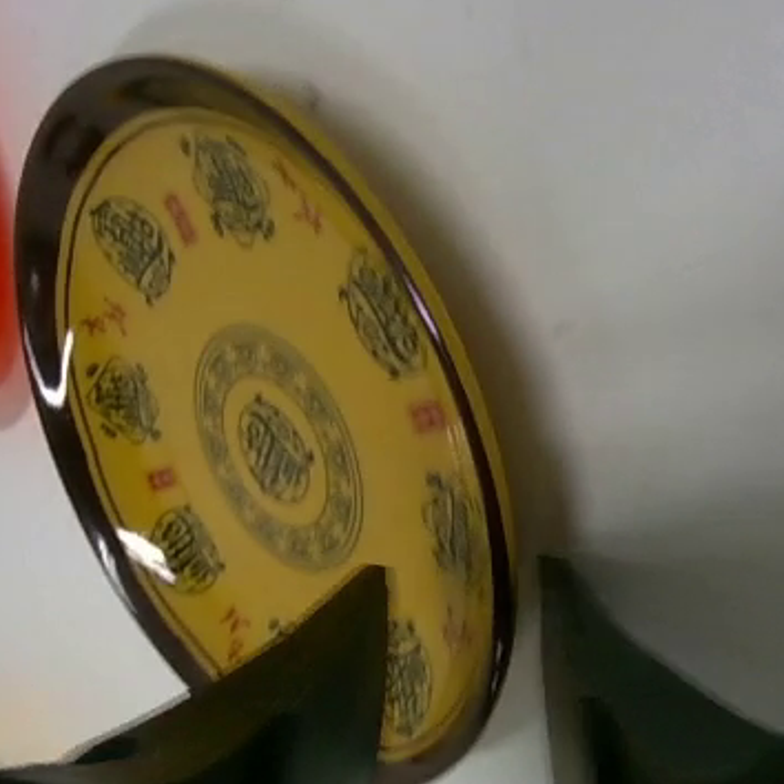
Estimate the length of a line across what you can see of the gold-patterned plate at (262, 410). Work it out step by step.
True size ≈ 14.8 cm
Edges: (102, 66), (428, 777)
Size in pixels = √((428 - 102)² + (777 - 66)²) = 782 px
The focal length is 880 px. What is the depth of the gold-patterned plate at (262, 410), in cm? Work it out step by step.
Depth = focal length · true size / size in pixels = 880 · 14.8 / 782 = 16.7 cm
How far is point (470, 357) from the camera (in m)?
0.144
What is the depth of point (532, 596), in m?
0.156
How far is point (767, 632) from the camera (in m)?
0.128
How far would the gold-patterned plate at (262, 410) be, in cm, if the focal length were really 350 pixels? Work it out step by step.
Depth = focal length · true size / size in pixels = 350 · 14.8 / 782 = 6.6 cm
